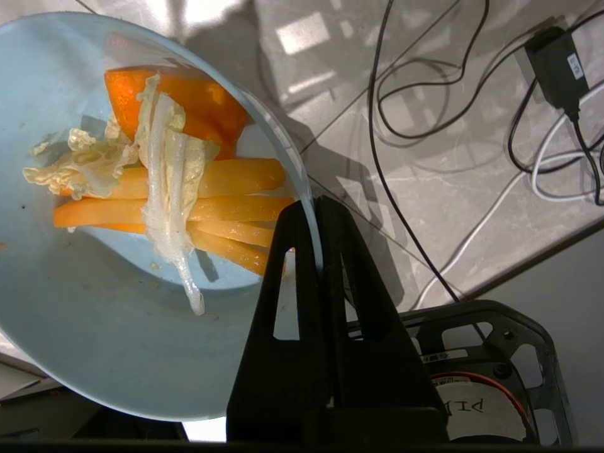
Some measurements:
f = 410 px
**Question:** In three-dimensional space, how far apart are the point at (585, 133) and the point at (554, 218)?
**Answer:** Roughly 0.185m in a straight line.

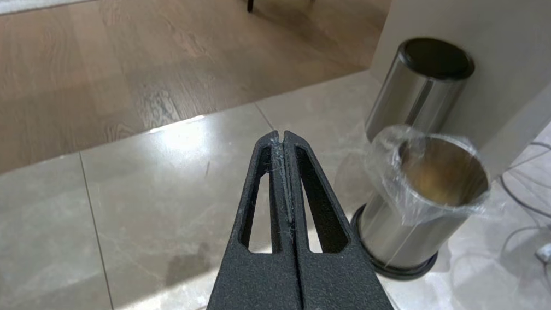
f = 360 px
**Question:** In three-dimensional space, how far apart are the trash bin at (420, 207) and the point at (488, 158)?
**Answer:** Roughly 0.565m in a straight line.

